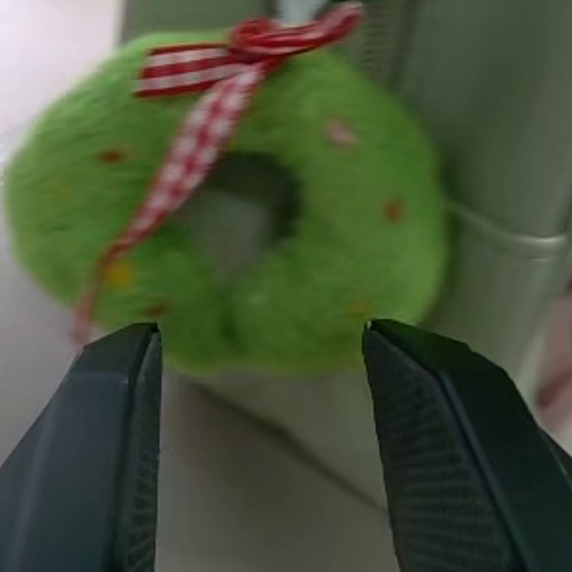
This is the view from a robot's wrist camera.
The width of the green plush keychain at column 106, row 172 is 7.2cm.
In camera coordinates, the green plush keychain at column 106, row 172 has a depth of 12.8cm.
